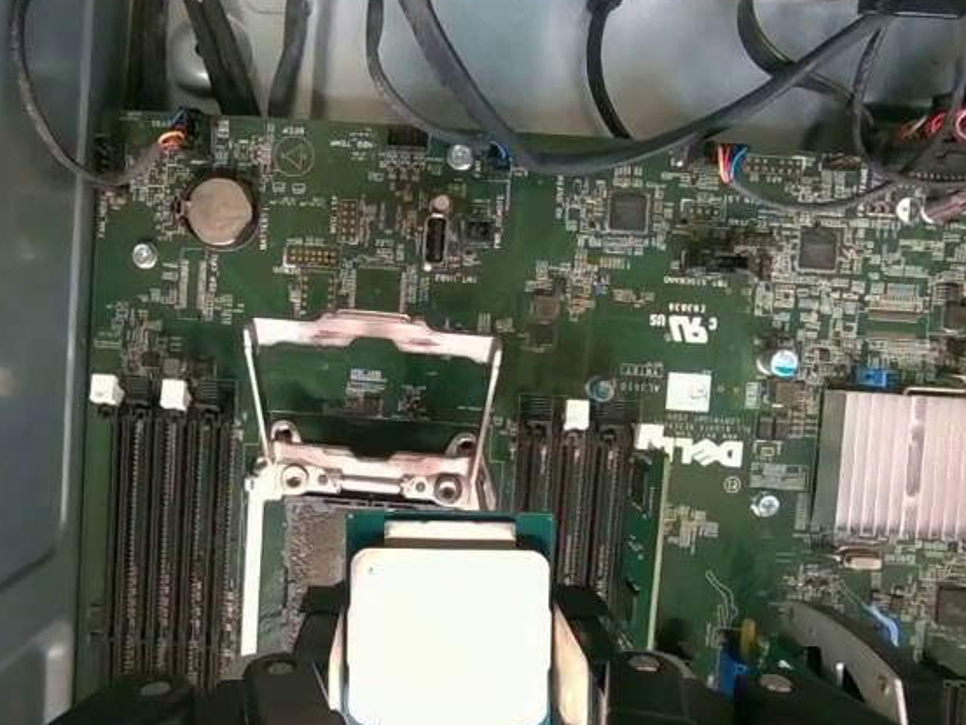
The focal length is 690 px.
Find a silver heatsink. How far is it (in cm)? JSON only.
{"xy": [902, 462], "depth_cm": 20.1}
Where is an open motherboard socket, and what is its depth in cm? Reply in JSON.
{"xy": [304, 570], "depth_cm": 21.3}
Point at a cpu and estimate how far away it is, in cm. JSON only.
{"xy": [448, 645], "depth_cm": 13.9}
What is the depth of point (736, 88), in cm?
22.1
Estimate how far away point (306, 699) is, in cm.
9.6
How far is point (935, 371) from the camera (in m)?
0.209
